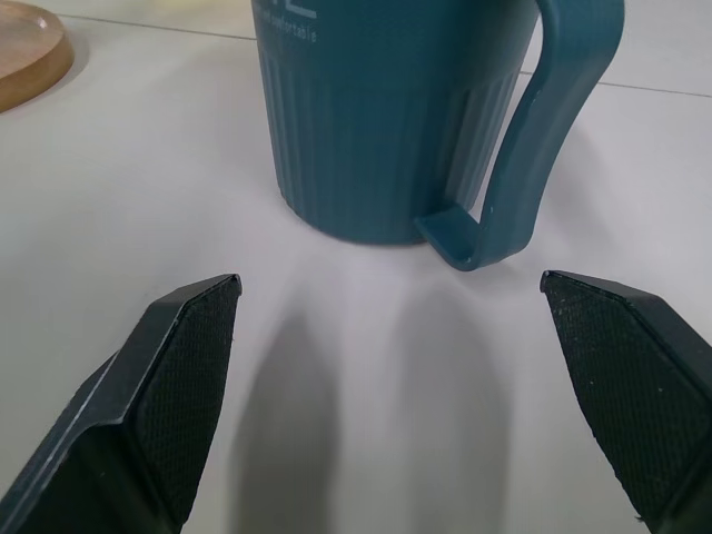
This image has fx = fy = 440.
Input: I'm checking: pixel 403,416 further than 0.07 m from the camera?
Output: yes
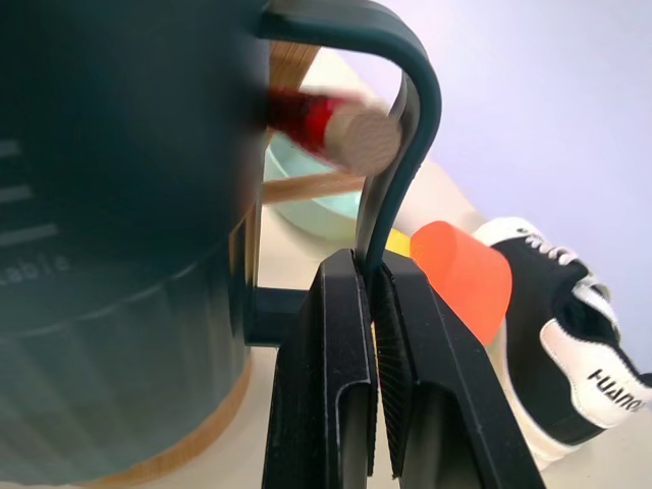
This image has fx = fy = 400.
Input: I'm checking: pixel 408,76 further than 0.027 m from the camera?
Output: yes
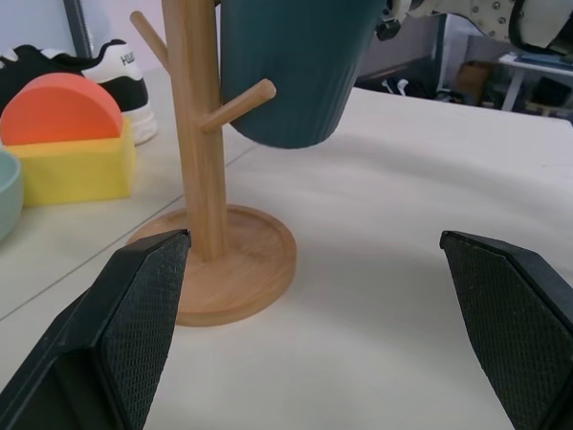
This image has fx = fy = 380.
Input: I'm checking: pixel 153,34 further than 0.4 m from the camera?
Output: no
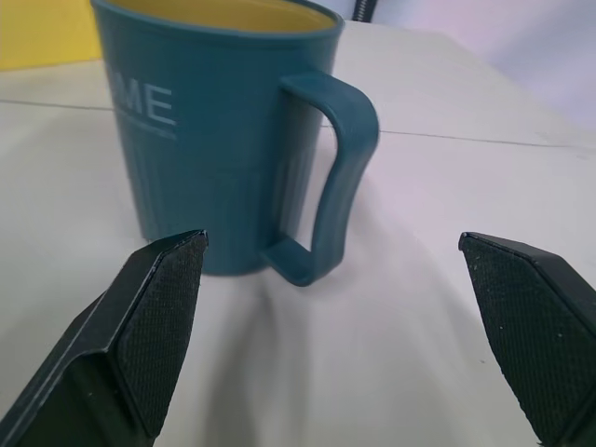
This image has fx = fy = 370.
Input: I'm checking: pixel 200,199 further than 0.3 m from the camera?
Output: no
